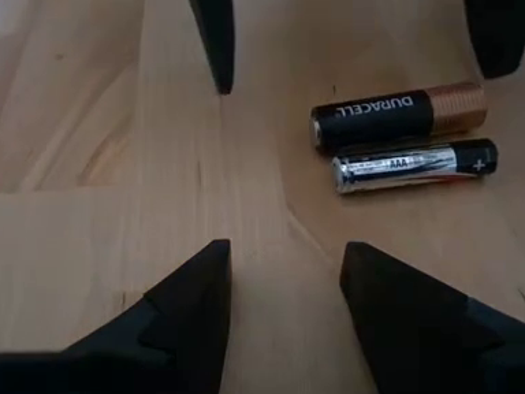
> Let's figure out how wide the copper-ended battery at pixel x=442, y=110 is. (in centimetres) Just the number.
1.2
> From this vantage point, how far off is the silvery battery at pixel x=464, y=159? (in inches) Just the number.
4.6
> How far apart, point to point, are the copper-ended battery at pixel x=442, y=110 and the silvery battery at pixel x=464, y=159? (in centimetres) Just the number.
1.6
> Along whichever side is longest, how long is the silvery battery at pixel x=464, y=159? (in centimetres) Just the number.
4.3
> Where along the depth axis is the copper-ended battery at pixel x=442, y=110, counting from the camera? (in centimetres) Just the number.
12.3
